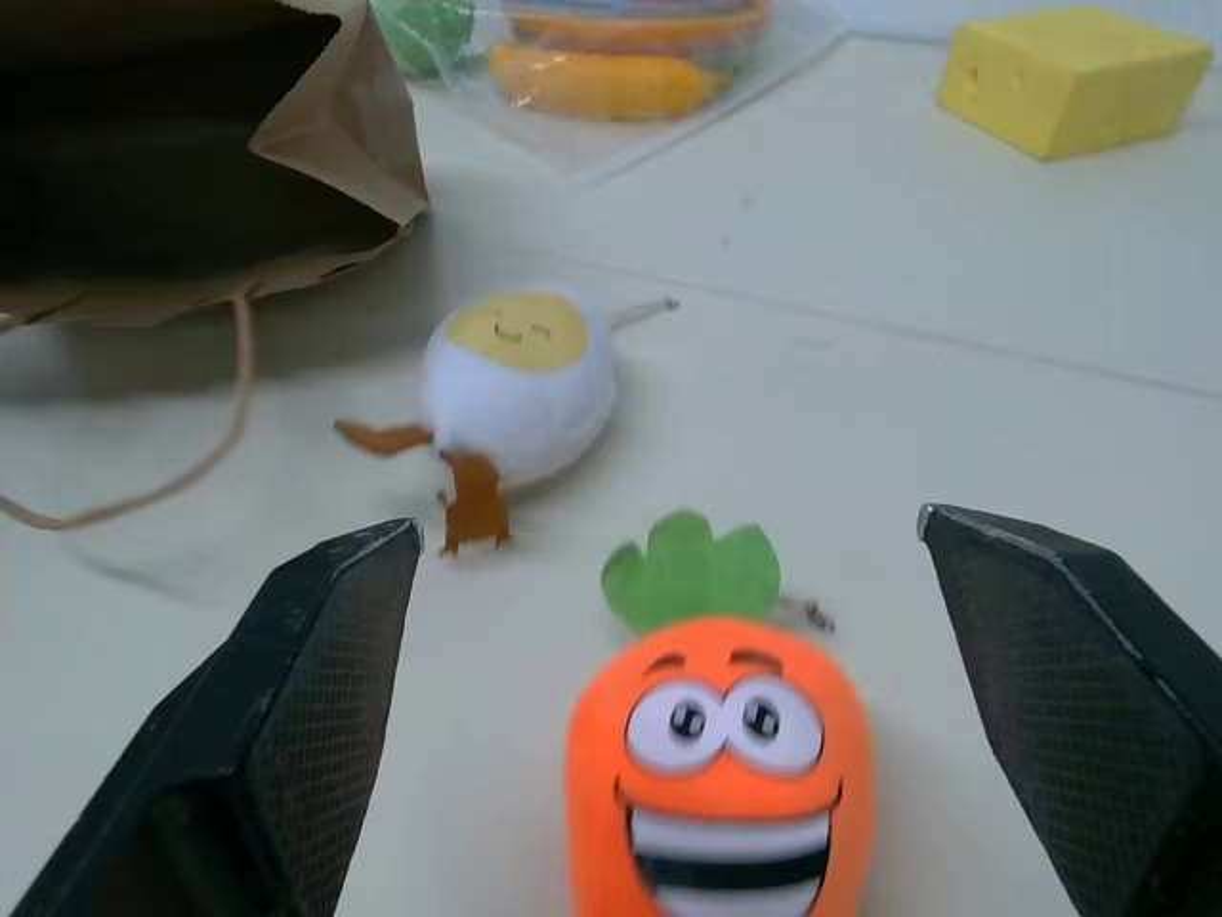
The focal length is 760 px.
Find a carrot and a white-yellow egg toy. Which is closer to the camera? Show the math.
Carrot: at (592, 86), depth ≈ 45.6 cm
White-yellow egg toy: at (520, 367), depth ≈ 23.3 cm
Compare the depths: 23.3 < 45.6
Answer: white-yellow egg toy
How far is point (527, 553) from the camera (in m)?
0.231
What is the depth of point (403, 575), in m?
0.096
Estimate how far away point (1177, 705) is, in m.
0.059
